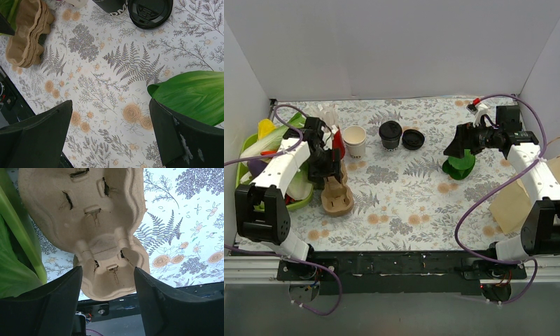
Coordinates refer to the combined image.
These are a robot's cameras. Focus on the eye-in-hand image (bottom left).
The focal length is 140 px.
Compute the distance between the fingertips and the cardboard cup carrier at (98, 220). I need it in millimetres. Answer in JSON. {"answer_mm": 60}
